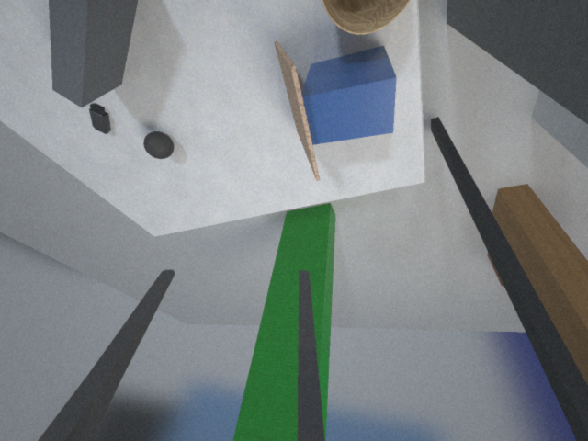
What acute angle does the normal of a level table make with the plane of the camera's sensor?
40 degrees.
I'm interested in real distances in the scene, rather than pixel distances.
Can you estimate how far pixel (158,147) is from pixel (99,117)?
0.12 metres.
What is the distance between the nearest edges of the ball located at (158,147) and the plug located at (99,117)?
0.07 metres.
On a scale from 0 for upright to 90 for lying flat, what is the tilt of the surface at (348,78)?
0 degrees.
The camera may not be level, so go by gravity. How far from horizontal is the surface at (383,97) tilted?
0 degrees.
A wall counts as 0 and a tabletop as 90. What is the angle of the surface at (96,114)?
84 degrees.
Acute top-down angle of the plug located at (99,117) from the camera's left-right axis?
63 degrees.
